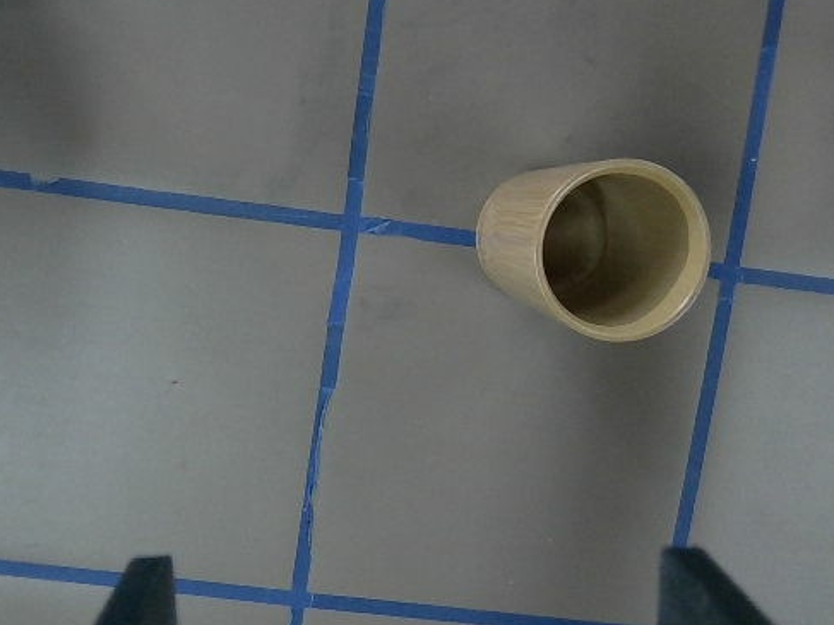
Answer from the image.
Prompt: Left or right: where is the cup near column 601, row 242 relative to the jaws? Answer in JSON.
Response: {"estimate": "right"}

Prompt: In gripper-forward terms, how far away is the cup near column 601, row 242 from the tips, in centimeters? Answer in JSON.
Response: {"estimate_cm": 31.6}

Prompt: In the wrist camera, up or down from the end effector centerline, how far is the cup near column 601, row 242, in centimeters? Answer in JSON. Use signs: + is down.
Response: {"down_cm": -4.6}

